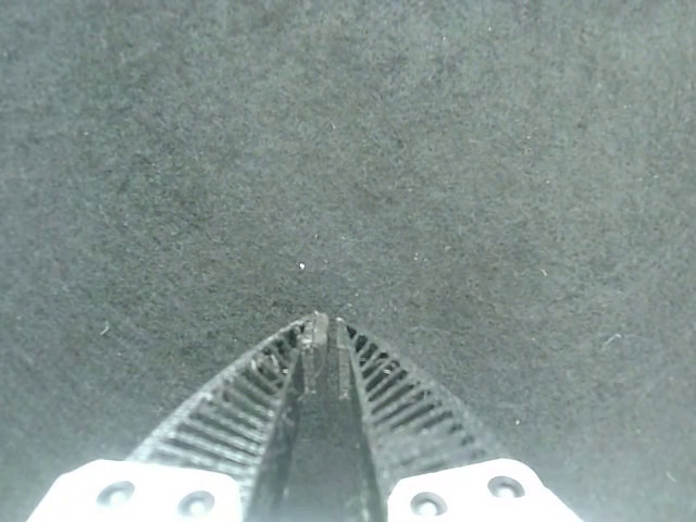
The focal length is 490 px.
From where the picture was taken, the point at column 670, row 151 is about 13.4 cm away.
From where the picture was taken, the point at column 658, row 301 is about 13.0 cm away.
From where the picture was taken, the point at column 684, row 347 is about 12.8 cm away.
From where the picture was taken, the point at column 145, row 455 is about 8.3 cm away.
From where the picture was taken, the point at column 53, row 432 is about 13.6 cm away.
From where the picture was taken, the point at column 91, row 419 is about 13.4 cm away.
